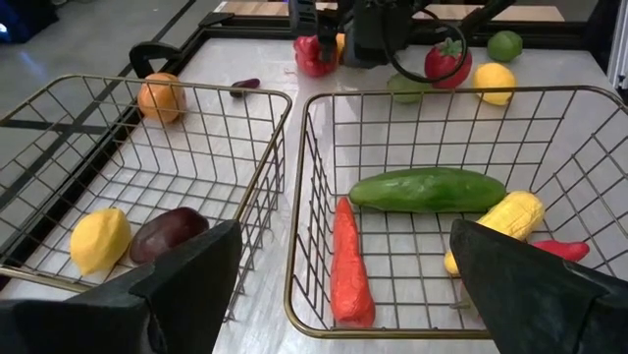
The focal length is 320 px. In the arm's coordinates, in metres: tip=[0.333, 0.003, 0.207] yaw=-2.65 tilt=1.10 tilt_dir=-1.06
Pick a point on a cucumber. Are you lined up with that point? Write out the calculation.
Cucumber: at (427, 190)
Spot straight below the gripper: (341, 321)
Error right in the image ≈ 0.098 m
Error up in the image ≈ 0.156 m
Image right, in the arm's axes = (cos(yaw), sin(yaw)) = (cos(-2.65), sin(-2.65)) = (-0.882, -0.472)
Image up, in the arm's axes = (-sin(yaw), cos(yaw)) = (0.472, -0.882)
Move = error right · image right + error up · image up = 0.098 · (-0.882, -0.472) + 0.156 · (0.472, -0.882) = (-0.013, -0.184) m
Goal = tip + move = (0.333, 0.003) + (-0.013, -0.184) = (0.320, -0.181) m
Length of the move = √((-0.013)² + (-0.184)²) = 0.184 m
Lined up (within 0.02 m)? 0.184 ≥ 0.02, so no
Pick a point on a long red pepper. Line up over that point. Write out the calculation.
Long red pepper: at (350, 265)
Spot straight below the gripper: (341, 321)
Error right in the image ≈ 0.015 m
Error up in the image ≈ 0.083 m
Image right, in the arm's axes = (cos(yaw), sin(yaw)) = (cos(-2.65), sin(-2.65)) = (-0.882, -0.472)
Image up, in the arm's axes = (-sin(yaw), cos(yaw)) = (0.472, -0.882)
Move = error right · image right + error up · image up = 0.015 · (-0.882, -0.472) + 0.083 · (0.472, -0.882) = (0.026, -0.080) m
Goal = tip + move = (0.333, 0.003) + (0.026, -0.080) = (0.359, -0.077) m
Length of the move = √(0.026² + (-0.080)²) = 0.084 m
Already lined up (within 0.02 m)? 0.084 ≥ 0.02, so no
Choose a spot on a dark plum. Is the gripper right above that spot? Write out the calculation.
Dark plum: at (169, 233)
Spot straight below the gripper: (341, 321)
Error right in the image ≈ -0.155 m
Error up in the image ≈ 0.105 m
Image right, in the arm's axes = (cos(yaw), sin(yaw)) = (cos(-2.65), sin(-2.65)) = (-0.882, -0.472)
Image up, in the arm's axes = (-sin(yaw), cos(yaw)) = (0.472, -0.882)
Move = error right · image right + error up · image up = -0.155 · (-0.882, -0.472) + 0.105 · (0.472, -0.882) = (0.186, -0.019) m
Goal = tip + move = (0.333, 0.003) + (0.186, -0.019) = (0.519, -0.016) m
Length of the move = √(0.186² + (-0.019)²) = 0.187 m
Lined up (within 0.02 m)? 0.187 ≥ 0.02, so no
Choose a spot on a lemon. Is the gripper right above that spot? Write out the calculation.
Lemon: at (101, 239)
Spot straight below the gripper: (341, 321)
Error right in the image ≈ -0.230 m
Error up in the image ≈ 0.110 m
Image right, in the arm's axes = (cos(yaw), sin(yaw)) = (cos(-2.65), sin(-2.65)) = (-0.882, -0.472)
Image up, in the arm's axes = (-sin(yaw), cos(yaw)) = (0.472, -0.882)
Move = error right · image right + error up · image up = -0.230 · (-0.882, -0.472) + 0.110 · (0.472, -0.882) = (0.255, 0.012) m
Goal = tip + move = (0.333, 0.003) + (0.255, 0.012) = (0.588, 0.015) m
Length of the move = √(0.255² + 0.012²) = 0.255 m
Lined up (within 0.02 m)? 0.255 ≥ 0.02, so no
